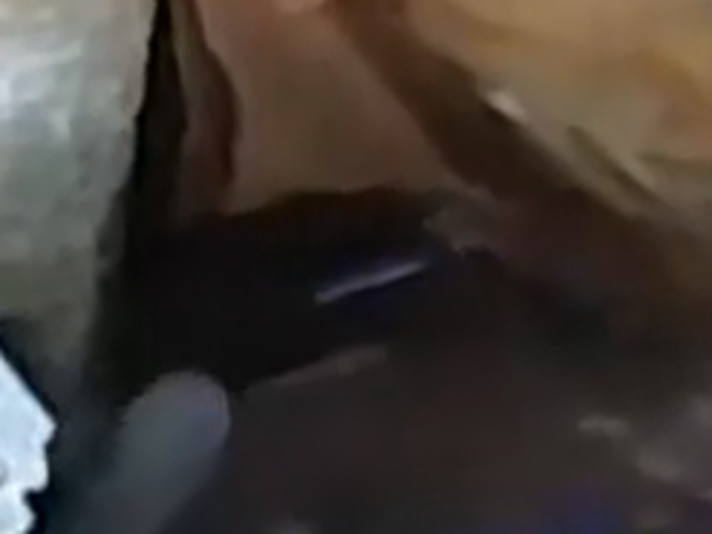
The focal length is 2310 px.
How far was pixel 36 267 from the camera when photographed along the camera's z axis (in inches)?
27.89

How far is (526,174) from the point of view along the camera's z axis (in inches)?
25.54

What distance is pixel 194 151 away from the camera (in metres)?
0.652

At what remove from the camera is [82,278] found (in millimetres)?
726

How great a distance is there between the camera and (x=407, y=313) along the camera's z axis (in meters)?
0.994

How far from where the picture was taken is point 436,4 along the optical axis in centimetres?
57.1

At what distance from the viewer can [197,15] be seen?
0.579m

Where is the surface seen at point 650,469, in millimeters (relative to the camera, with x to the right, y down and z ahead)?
(64, 44, 517)

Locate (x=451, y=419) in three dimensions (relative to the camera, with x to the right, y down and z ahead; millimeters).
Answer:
(21, 34, 525)

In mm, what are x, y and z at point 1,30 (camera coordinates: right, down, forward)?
(-87, -58, 562)

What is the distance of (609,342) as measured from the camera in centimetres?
99.0

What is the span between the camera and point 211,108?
0.636 m
